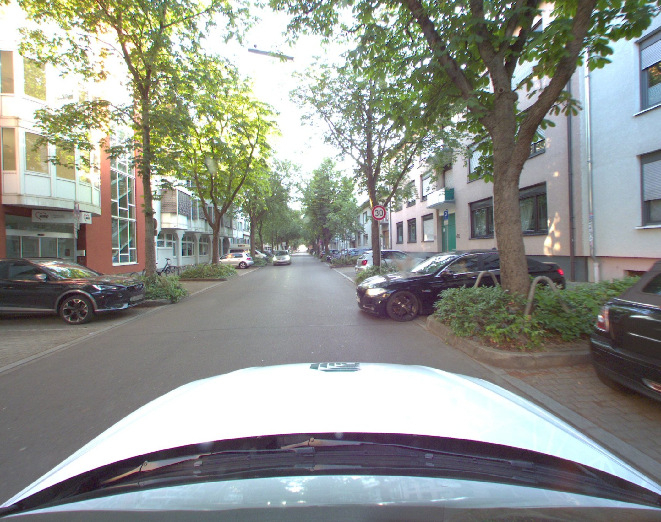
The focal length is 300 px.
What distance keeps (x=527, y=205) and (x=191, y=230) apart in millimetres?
26006

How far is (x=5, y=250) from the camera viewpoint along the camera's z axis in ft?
37.3

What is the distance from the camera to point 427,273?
6682 millimetres

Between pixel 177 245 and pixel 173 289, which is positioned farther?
pixel 177 245

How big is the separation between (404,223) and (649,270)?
2417cm

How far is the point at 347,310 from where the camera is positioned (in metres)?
7.80

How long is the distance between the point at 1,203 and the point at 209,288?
7.92 metres

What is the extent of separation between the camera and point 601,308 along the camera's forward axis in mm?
3105

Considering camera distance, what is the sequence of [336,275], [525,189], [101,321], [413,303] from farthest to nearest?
[336,275] → [525,189] → [101,321] → [413,303]

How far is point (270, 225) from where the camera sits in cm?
4754

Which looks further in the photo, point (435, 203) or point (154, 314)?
point (435, 203)

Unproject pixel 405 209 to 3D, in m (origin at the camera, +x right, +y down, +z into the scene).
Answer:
(6.57, -4.50, 26.37)

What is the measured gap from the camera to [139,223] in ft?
67.6

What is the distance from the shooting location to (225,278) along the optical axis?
16.8 meters

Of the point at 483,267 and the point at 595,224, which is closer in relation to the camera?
the point at 483,267

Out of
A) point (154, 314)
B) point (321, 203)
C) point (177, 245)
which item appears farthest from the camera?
point (321, 203)

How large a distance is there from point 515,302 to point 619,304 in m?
1.56

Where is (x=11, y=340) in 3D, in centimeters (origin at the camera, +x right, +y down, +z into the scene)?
(-611, 149, 593)

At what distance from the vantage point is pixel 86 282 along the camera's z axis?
286 inches

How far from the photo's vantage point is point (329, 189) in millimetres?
34757

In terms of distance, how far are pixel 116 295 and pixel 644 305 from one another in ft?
30.6

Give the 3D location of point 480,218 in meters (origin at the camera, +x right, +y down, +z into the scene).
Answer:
(8.04, -2.23, 16.17)

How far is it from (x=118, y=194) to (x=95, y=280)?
1434cm
